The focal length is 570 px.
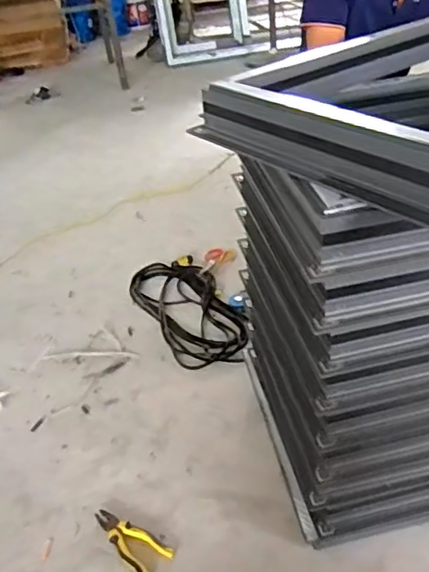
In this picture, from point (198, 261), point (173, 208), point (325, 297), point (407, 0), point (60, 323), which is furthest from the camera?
point (173, 208)

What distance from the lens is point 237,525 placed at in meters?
1.154

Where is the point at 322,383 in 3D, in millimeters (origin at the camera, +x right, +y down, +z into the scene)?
(160, 145, 844)

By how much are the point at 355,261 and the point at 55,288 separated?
139.3 cm

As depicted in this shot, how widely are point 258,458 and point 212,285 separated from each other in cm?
68.4

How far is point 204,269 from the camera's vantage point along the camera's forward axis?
1.906m

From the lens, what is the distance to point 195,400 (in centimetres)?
144.2

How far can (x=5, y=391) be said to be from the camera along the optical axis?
1.553 m

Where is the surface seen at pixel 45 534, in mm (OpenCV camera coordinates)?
(-343, 503, 1168)

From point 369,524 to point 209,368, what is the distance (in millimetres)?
605

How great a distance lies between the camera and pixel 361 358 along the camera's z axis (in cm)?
81.5

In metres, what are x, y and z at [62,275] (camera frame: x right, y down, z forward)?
(-0.524, -0.035, 1.996)

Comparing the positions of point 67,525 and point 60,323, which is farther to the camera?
point 60,323

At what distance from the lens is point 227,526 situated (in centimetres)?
115.4

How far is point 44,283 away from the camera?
6.402 feet

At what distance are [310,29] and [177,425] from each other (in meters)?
1.060

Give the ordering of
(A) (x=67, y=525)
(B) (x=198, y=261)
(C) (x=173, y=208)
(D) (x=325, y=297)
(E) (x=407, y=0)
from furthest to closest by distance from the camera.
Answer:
1. (C) (x=173, y=208)
2. (B) (x=198, y=261)
3. (E) (x=407, y=0)
4. (A) (x=67, y=525)
5. (D) (x=325, y=297)

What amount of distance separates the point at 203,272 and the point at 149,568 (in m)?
0.993

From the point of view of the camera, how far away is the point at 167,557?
1108mm

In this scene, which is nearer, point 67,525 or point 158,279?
point 67,525

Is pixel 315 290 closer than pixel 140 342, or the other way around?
pixel 315 290

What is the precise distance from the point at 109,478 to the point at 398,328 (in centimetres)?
77.1

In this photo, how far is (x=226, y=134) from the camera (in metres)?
0.927
